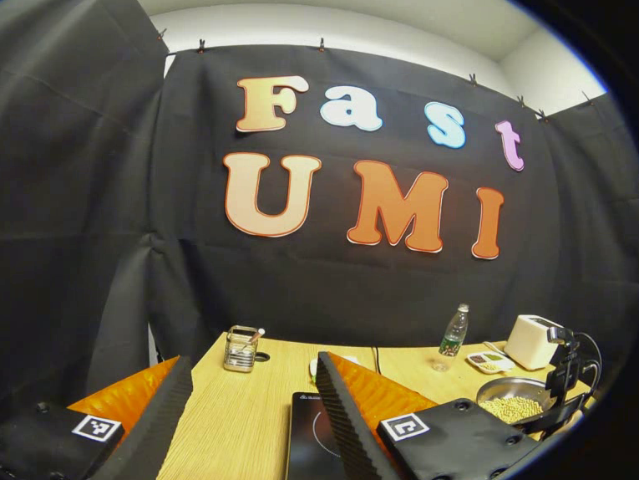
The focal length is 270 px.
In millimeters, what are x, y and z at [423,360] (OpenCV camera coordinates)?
(375, 435, 766)

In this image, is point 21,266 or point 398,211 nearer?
point 21,266

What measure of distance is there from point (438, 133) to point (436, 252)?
51.6 centimetres

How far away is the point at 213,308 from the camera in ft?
2.835

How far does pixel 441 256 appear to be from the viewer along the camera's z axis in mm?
910

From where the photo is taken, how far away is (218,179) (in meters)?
0.860

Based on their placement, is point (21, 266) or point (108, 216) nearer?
point (21, 266)

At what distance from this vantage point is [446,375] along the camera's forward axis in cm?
64.9

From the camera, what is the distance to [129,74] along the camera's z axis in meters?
0.574

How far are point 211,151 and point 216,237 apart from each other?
360 mm

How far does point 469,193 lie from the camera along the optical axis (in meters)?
0.914

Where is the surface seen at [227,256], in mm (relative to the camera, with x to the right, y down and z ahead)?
(-307, 63, 859)

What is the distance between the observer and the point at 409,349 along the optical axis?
33.68 inches

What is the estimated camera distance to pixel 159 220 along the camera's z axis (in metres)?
0.842

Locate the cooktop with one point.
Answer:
(313, 458)

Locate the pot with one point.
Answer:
[514,400]

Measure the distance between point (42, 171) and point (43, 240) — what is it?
0.186 meters

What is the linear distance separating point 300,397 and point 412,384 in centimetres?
34.7

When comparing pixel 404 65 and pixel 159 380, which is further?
pixel 404 65
